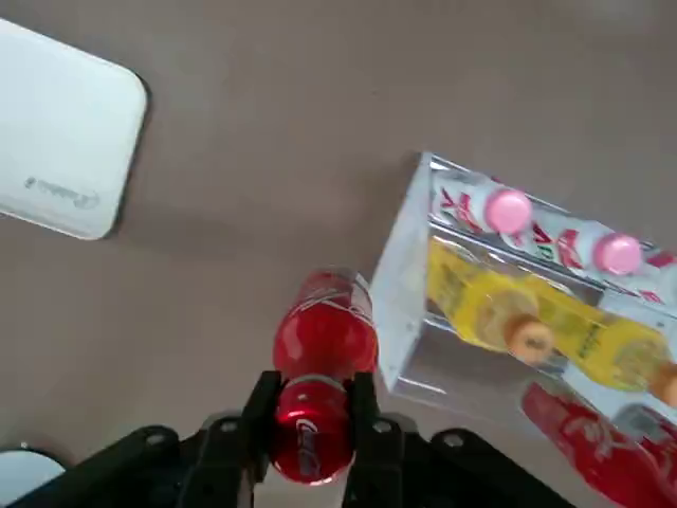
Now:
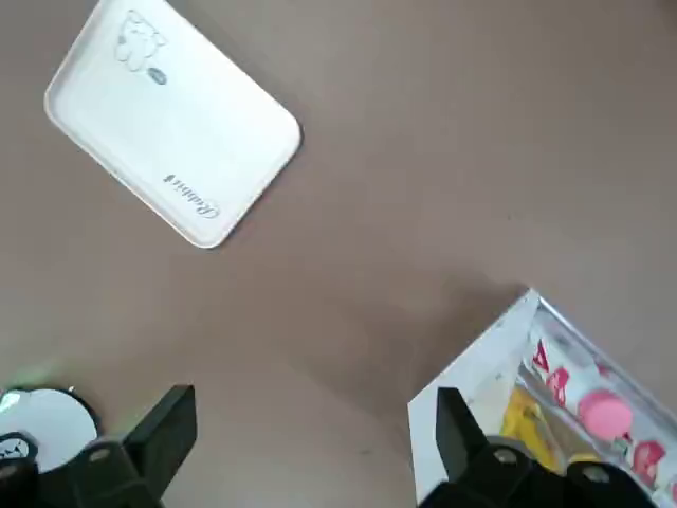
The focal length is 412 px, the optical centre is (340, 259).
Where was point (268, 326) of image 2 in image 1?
[196, 293]
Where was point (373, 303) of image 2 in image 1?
[286, 227]
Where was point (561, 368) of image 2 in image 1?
[463, 195]
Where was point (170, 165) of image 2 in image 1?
[25, 169]
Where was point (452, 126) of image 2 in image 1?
[286, 24]
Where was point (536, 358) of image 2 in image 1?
[443, 202]
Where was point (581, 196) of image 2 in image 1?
[431, 47]
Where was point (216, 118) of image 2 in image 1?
[51, 102]
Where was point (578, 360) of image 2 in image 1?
[475, 180]
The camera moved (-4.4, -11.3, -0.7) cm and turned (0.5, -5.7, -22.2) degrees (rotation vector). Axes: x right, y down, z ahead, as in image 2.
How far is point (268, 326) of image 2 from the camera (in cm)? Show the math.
Same point in image 1: (196, 293)
Lens distortion: small
With the camera's turn undone = (196, 293) rotated by (-0.5, 5.7, 22.2) degrees = (237, 248)
Disparity in y = 248 - 326 = -78 px
Pixels from centre = 248 - 259 = -11 px
Depth = (focal length * move down - pixels from centre * move ahead) / disparity = (412 * (-11.3) - (-11) * (-0.7)) / (-78) = (-4655.6 - 7.7) / (-78) = -4663.3 / (-78) = 59.8 cm
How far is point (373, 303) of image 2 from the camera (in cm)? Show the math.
Same point in image 1: (286, 227)
Lens distortion: small
With the camera's turn undone = (286, 227) rotated by (-0.5, 5.7, 22.2) degrees = (342, 221)
Disparity in y = 221 - 303 = -82 px
Pixels from centre = 221 - 259 = -38 px
Depth = (focal length * move down - pixels from centre * move ahead) / disparity = (412 * (-11.3) - (-38) * (-0.7)) / (-82) = (-4655.6 - 26.6) / (-82) = -4682.2 / (-82) = 57.1 cm
